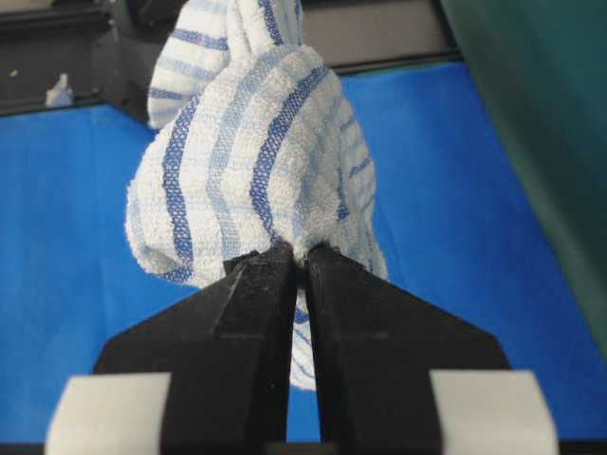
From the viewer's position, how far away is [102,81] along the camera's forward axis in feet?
1.367

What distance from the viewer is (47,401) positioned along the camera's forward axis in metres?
0.334

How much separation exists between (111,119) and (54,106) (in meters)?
0.041

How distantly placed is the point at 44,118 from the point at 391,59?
0.249 metres

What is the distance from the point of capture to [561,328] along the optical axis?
1.222ft

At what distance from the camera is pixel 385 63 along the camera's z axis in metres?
0.455

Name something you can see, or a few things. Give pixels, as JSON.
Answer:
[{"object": "towel", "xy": [248, 153]}]

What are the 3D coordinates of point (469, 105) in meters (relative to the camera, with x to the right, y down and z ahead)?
(0.122, -0.093, 0.441)

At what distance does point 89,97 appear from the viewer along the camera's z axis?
42.0 centimetres

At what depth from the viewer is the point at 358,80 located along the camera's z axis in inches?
17.56

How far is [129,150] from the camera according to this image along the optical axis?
0.401 m

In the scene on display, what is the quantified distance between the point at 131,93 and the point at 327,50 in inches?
5.86

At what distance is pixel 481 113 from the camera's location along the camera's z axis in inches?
17.27

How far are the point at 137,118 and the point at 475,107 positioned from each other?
0.236 metres

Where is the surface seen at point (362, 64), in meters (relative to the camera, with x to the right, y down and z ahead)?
(0.046, -0.126, 0.454)
